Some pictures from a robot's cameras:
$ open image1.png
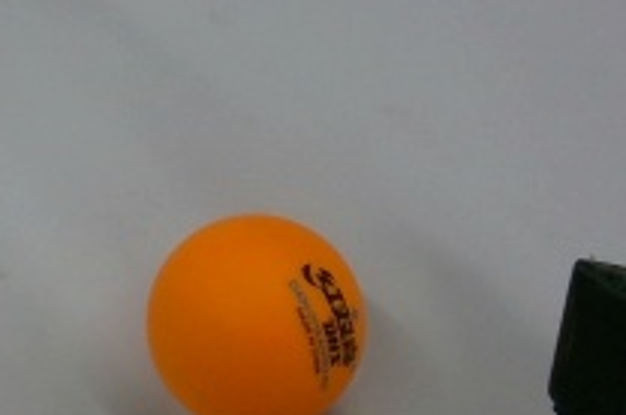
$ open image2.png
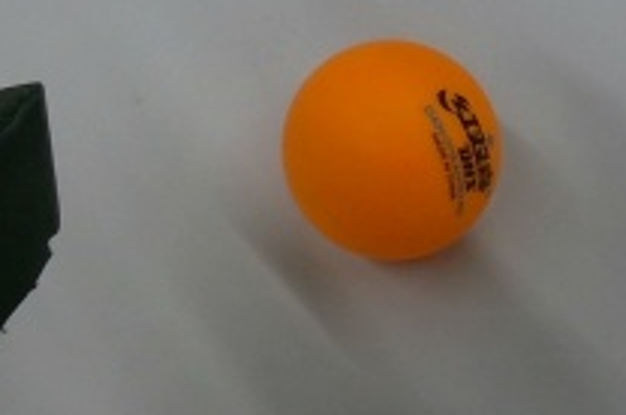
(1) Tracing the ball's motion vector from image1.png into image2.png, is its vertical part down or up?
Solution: up
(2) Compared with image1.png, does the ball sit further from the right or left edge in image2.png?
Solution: left
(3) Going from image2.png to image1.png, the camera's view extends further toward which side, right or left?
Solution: right
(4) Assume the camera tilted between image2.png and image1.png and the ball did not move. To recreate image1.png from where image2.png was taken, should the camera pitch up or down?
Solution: up
